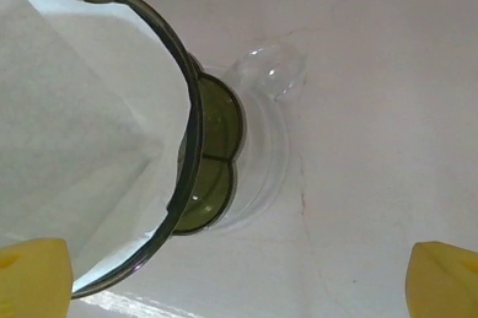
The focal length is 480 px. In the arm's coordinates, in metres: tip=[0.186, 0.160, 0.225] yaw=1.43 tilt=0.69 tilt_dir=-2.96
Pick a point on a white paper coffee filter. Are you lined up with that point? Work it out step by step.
White paper coffee filter: at (47, 109)
Where the gripper would land if it went straight down: (325, 207)
Gap right in the picture ~ -0.099 m
Gap up in the picture ~ 0.044 m
Picture right, in the arm's axes = (cos(yaw), sin(yaw)) = (cos(1.43), sin(1.43)) = (0.140, 0.990)
Picture up, in the arm's axes = (-sin(yaw), cos(yaw)) = (-0.990, 0.140)
Move = gap right * picture right + gap up * picture up = -0.099 * (0.140, 0.990) + 0.044 * (-0.990, 0.140) = (-0.057, -0.092) m
Target = tip + move = (0.186, 0.160) + (-0.057, -0.092) = (0.129, 0.068) m
Length of the move = sqrt((-0.057)**2 + (-0.092)**2) = 0.108 m
Lined up (within 0.02 m)? 0.108 >= 0.02, so no
